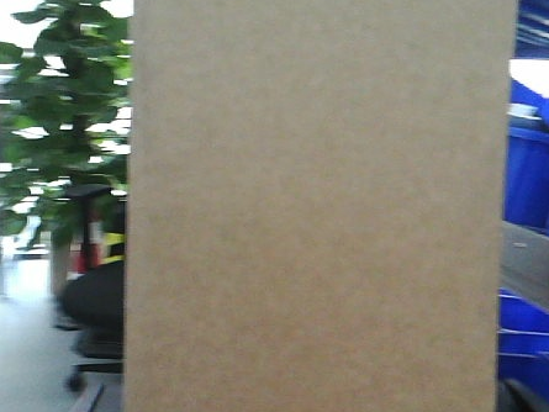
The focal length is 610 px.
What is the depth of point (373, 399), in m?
0.08
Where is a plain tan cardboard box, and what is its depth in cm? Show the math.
Location: (321, 276)
Edges: (128, 271), (498, 280)
Size in the image = √((498 - 128)² + (280 - 271)²) = 370 px
Real size ≈ 4.9 cm
Distance from the camera = focal length · real size / size in the image = 610 · 4.9 / 370 = 8.1 cm
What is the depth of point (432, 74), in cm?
7.9
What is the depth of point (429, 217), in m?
0.08
